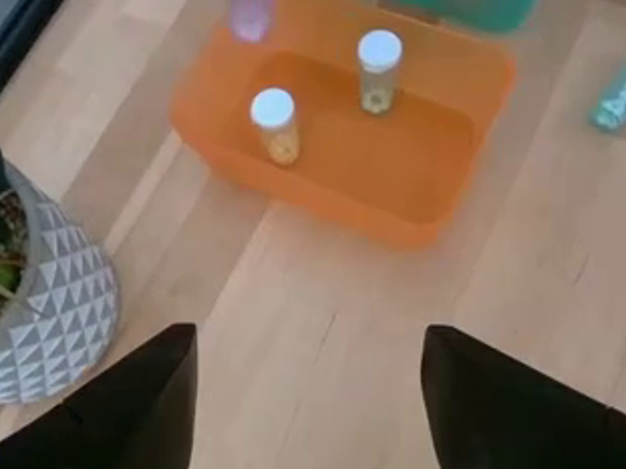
The z-distance from the camera to the spot at (x=443, y=117) is 465mm.
The depth of the spot at (x=480, y=327) is 413mm.
Depth-wise, of the spot at (x=85, y=405) and the spot at (x=514, y=319), the nearer is the spot at (x=85, y=405).
